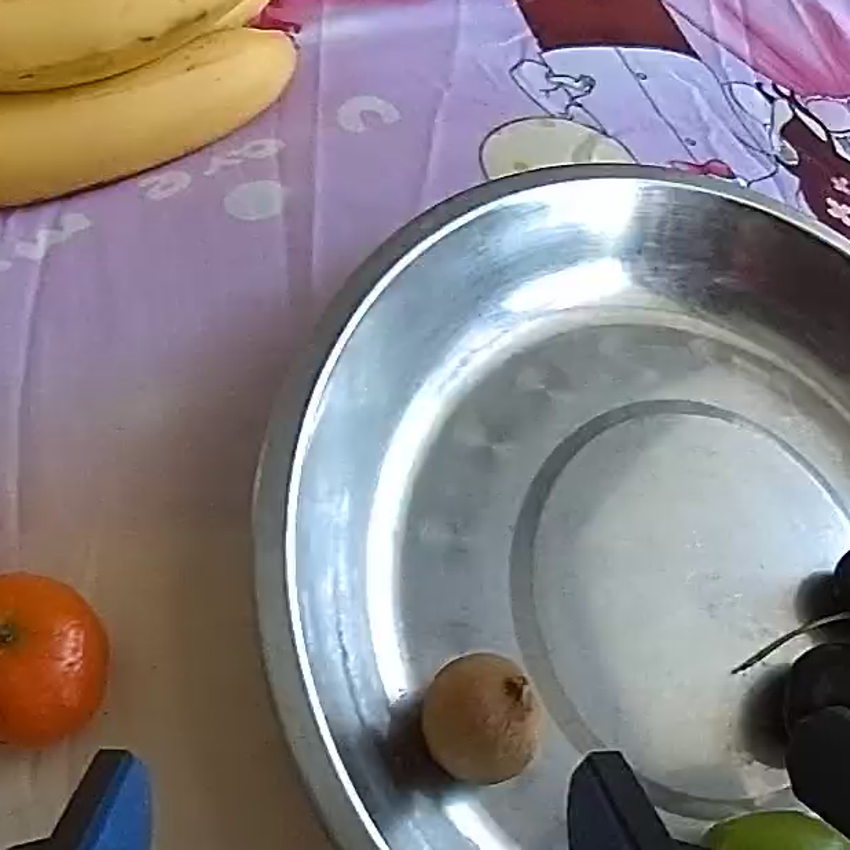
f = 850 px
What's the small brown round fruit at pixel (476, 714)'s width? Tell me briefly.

Looks like 2.4 centimetres.

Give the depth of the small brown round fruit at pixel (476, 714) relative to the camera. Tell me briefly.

16.5 centimetres from the camera.

